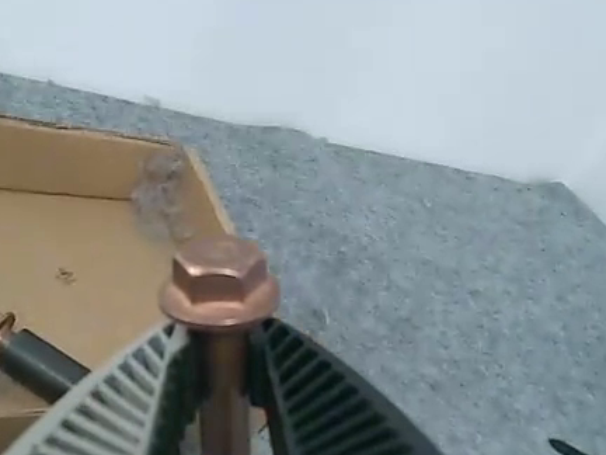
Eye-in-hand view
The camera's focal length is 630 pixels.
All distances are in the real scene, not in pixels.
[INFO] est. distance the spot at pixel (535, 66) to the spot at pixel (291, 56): 227 mm.
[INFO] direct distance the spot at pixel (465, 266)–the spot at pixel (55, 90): 312 mm.
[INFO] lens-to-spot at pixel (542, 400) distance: 387 mm.
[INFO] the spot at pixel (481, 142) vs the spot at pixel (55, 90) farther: The spot at pixel (481, 142).
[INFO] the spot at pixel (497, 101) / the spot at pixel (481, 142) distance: 42 mm.
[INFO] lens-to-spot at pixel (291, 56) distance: 460 mm.
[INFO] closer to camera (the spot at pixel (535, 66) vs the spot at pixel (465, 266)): The spot at pixel (465, 266).
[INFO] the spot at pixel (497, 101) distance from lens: 566 mm.
